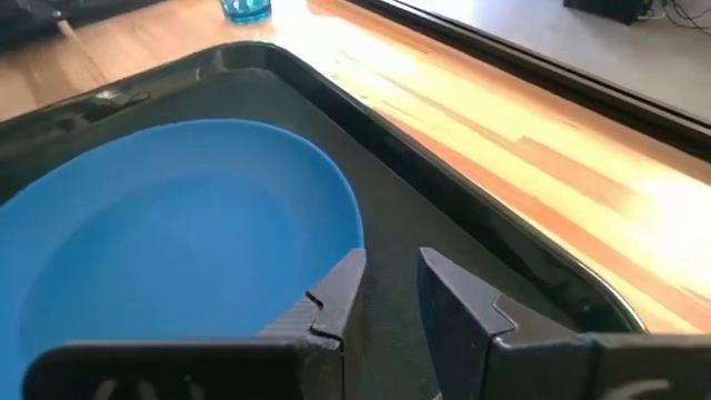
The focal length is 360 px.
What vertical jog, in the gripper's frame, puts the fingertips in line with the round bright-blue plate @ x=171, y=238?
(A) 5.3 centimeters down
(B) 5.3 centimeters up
A
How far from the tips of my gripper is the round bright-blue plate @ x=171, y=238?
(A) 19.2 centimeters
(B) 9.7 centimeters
A
